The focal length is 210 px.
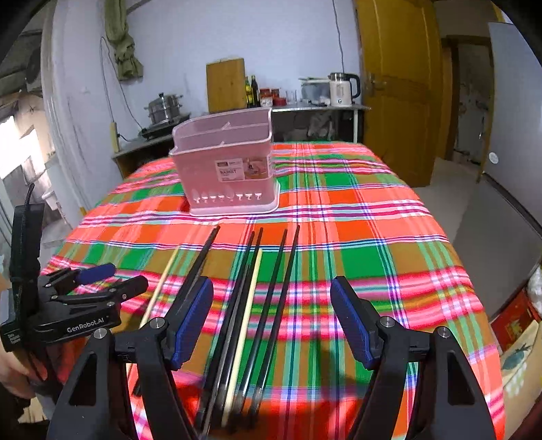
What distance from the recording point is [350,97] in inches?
44.72

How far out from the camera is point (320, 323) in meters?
0.165

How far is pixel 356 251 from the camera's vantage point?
0.732 feet

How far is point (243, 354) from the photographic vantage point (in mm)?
150

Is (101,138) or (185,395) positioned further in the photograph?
(101,138)

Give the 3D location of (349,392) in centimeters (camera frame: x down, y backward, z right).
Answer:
(12.7, -10.9, 5.9)

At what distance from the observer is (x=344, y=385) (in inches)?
4.50

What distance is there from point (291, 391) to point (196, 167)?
0.930ft

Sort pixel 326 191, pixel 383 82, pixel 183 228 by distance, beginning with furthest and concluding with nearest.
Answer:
pixel 383 82
pixel 326 191
pixel 183 228

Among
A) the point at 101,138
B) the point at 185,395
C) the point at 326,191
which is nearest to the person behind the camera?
the point at 185,395

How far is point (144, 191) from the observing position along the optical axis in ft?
1.391

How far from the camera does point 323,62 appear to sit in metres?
1.332

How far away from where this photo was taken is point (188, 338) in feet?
0.237

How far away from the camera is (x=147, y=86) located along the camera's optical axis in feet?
4.327

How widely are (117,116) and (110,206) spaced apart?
1.342m

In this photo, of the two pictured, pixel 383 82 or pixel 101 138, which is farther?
pixel 383 82

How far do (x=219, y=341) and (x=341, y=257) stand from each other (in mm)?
152

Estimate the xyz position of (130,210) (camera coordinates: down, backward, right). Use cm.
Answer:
(-2.1, -36.8, -29.1)

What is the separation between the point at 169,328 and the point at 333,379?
0.128 metres

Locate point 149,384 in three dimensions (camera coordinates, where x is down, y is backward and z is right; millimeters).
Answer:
(50, -41, -37)

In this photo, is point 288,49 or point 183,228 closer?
point 183,228

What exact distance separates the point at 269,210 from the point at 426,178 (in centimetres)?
204.7

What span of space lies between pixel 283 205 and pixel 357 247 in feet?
0.445
